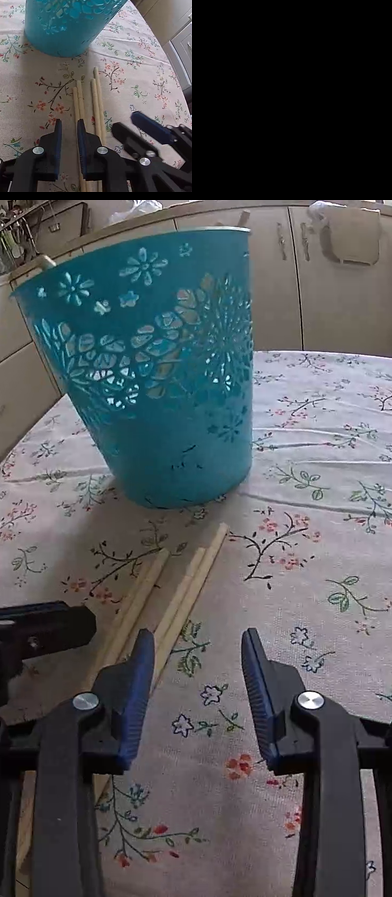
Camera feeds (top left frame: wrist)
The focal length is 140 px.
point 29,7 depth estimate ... 113 millimetres
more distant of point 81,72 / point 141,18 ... Point 141,18
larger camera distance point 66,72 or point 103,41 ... Point 103,41
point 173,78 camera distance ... 300 millimetres
